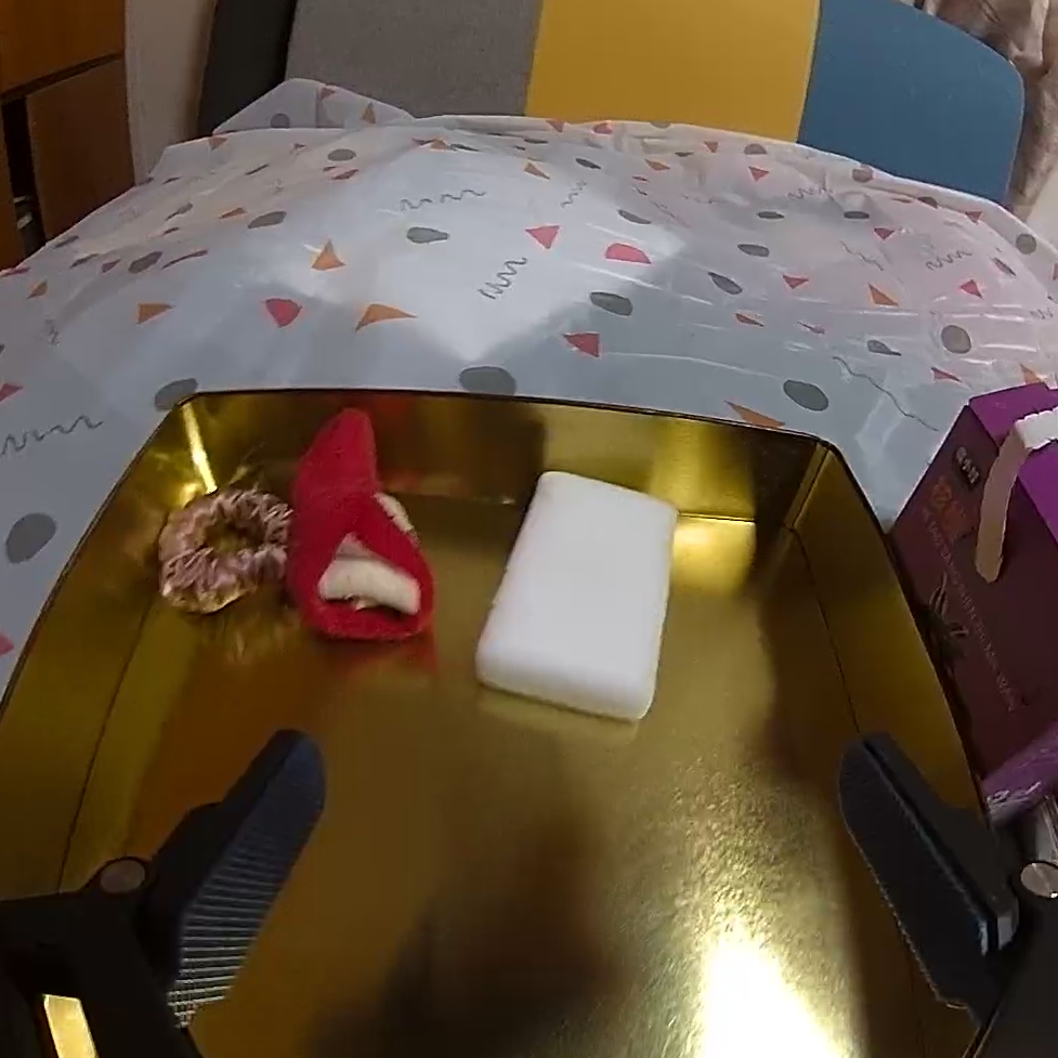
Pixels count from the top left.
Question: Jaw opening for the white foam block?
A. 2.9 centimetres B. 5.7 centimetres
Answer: B.

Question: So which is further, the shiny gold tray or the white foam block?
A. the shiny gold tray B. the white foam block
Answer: B.

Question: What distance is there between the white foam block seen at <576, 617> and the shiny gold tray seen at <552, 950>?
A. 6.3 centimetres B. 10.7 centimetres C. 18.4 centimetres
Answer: B.

